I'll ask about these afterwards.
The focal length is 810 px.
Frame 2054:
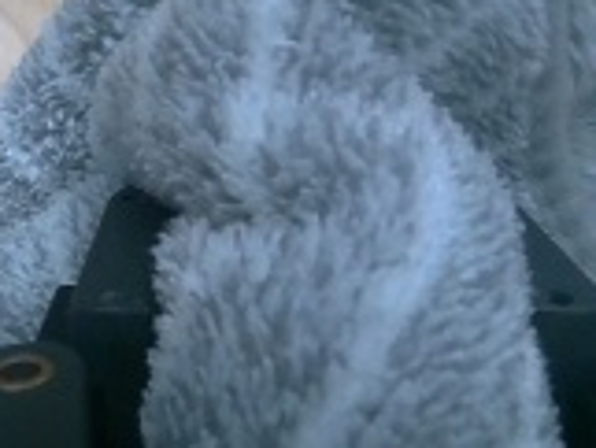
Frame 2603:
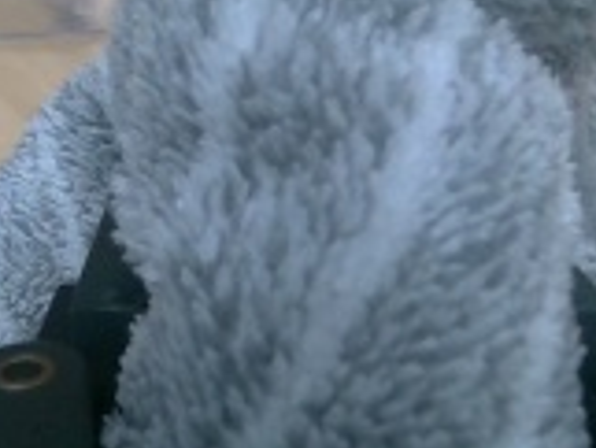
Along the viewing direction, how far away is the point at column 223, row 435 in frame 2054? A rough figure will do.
7 cm
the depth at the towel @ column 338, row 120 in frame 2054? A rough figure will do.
8 cm
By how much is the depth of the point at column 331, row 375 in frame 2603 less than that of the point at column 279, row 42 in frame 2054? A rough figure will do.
2 cm
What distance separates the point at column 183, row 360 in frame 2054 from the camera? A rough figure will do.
7 cm
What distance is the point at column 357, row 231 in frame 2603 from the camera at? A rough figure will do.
7 cm
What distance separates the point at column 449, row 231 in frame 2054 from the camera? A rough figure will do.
8 cm
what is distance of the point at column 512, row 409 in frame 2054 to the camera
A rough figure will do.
7 cm
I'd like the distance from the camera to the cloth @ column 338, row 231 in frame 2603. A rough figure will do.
7 cm
